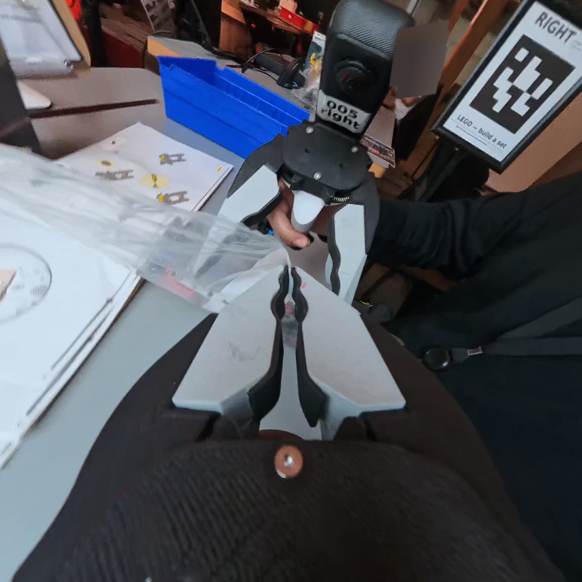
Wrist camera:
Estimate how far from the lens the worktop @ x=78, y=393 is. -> Roughly 195 mm.
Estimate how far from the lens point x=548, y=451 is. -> Roughly 205 mm.
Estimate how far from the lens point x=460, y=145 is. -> Roughly 716 mm.
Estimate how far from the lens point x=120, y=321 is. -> Roughly 242 mm.
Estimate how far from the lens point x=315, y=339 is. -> Roughly 83 mm.
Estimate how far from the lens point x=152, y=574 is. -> Roughly 37 mm.
